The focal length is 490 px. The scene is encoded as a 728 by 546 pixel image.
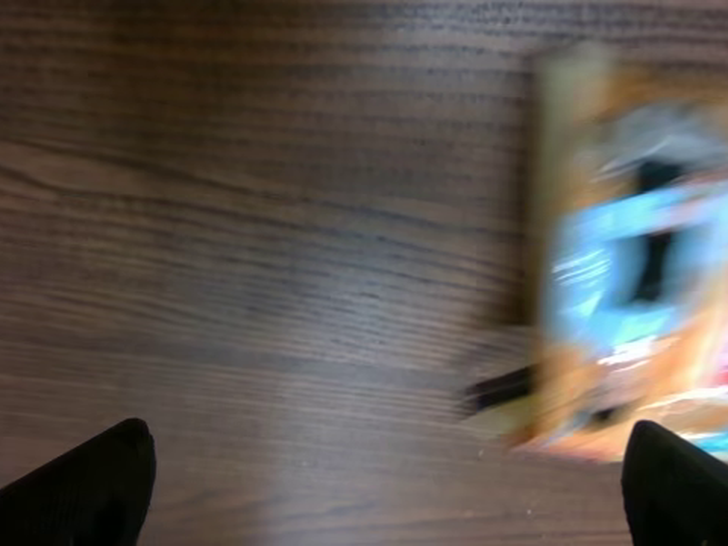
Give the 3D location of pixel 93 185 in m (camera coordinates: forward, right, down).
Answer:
(0.158, -0.086, -0.028)

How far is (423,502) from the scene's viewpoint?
0.817 ft

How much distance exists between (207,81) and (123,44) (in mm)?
23

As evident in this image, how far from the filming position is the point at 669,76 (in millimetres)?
142

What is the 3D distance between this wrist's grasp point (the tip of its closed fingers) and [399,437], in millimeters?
134

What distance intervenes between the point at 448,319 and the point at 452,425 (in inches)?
2.35

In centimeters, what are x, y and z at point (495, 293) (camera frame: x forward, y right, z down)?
(18.2, 4.9, 0.8)

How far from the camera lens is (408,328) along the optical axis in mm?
190

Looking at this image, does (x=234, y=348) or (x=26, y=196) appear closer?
(x=26, y=196)

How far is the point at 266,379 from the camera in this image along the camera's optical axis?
202mm

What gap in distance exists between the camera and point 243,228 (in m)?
0.17

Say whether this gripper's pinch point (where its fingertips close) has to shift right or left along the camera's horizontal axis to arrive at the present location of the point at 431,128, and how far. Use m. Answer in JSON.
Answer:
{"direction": "right", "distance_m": 0.018}

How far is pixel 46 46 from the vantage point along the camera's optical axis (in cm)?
13.7

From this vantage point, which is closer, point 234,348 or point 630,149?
point 630,149

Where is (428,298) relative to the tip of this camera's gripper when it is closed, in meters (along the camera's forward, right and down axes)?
(0.087, 0.022, -0.025)

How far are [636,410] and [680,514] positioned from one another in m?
0.16

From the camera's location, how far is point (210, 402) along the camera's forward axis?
0.21 m

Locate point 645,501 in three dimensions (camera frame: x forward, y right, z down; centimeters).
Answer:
(8.2, 4.8, 3.9)

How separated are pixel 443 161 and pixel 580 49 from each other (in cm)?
5.0

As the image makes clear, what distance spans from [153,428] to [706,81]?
0.794ft

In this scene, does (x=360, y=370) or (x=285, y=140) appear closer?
(x=285, y=140)

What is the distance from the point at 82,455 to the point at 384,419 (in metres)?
0.15

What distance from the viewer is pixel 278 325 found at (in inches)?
7.40

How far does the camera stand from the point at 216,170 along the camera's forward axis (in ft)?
0.51

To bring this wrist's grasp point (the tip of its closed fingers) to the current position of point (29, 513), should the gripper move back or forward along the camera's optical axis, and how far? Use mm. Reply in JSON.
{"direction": "back", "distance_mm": 26}
